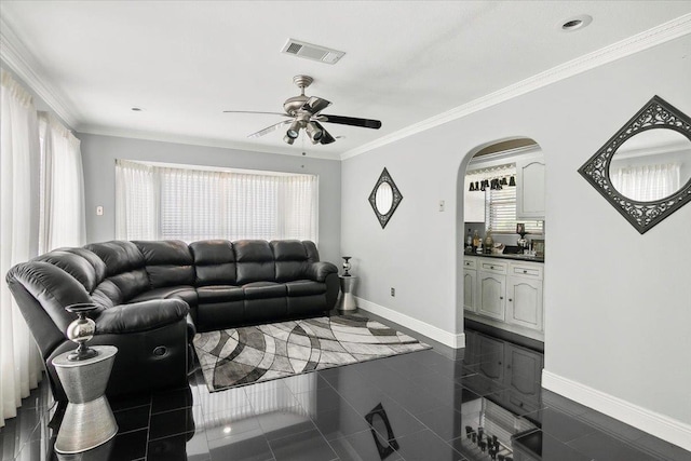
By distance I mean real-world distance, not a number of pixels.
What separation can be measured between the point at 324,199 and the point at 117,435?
15.3 feet

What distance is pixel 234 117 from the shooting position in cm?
424

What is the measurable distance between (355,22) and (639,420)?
3206 mm

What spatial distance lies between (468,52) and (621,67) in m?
1.06

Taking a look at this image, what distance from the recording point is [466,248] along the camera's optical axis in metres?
5.50

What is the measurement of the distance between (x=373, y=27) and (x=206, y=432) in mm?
2834

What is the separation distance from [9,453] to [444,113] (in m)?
4.48

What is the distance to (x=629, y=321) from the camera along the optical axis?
244 centimetres

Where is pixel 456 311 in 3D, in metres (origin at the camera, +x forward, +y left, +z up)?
(3.94, -1.23, -0.90)

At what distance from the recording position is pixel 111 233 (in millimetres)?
4875

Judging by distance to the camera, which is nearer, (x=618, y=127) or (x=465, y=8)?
(x=465, y=8)

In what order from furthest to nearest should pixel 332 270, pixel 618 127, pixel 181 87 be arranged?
pixel 332 270 > pixel 181 87 > pixel 618 127

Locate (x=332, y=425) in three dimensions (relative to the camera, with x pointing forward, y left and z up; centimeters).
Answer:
(238, 9, -131)

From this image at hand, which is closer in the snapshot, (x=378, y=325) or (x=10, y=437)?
(x=10, y=437)

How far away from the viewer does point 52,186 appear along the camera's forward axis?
3369 mm

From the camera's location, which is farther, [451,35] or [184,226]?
[184,226]

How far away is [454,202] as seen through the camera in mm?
3924

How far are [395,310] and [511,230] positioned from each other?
215 centimetres

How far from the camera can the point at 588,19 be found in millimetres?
2164

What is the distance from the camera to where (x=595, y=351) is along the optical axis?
2637mm

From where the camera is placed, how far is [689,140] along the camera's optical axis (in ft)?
7.05

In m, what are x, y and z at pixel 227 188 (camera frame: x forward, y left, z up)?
(5.78, 1.93, 0.69)

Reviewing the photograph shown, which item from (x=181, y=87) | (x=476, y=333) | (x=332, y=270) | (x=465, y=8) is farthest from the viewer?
(x=332, y=270)
